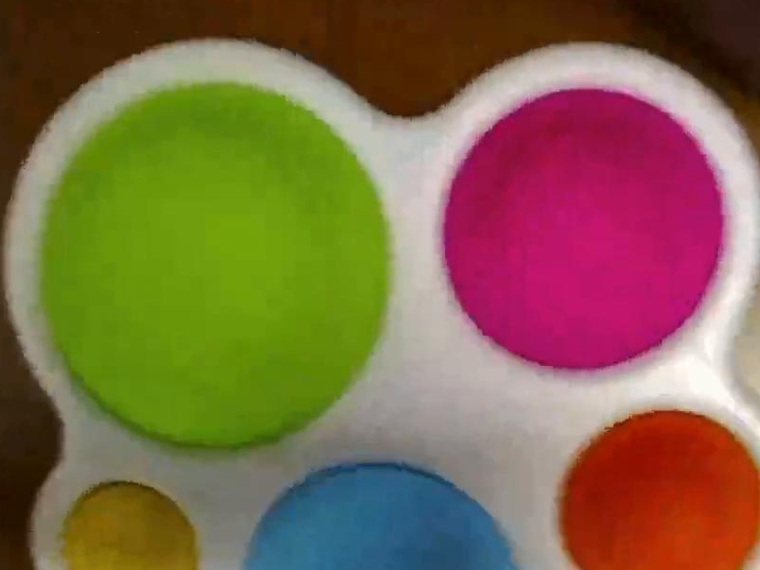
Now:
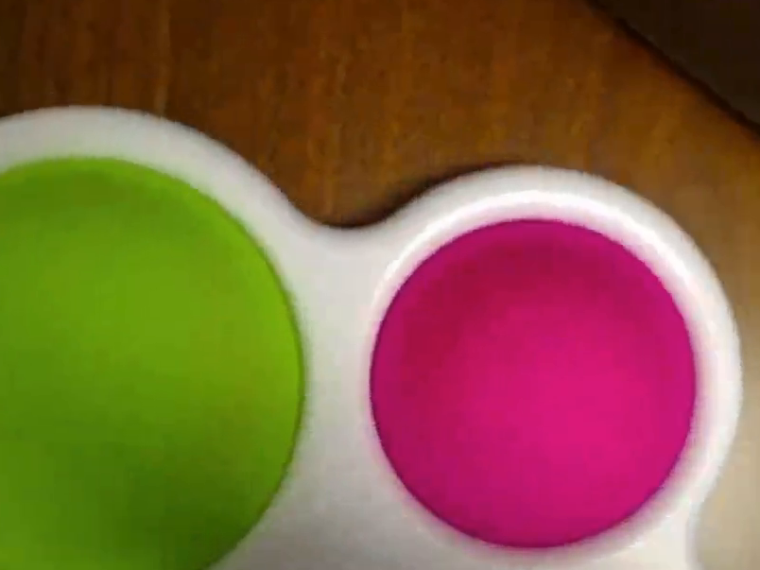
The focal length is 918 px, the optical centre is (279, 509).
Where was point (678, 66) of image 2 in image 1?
out of view
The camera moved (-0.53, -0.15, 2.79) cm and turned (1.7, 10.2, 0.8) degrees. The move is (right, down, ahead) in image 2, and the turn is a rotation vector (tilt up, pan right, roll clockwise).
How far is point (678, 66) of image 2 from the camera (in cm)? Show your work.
In image 1: out of view, so can't triangulate
Depth by eye: about 12.1 cm
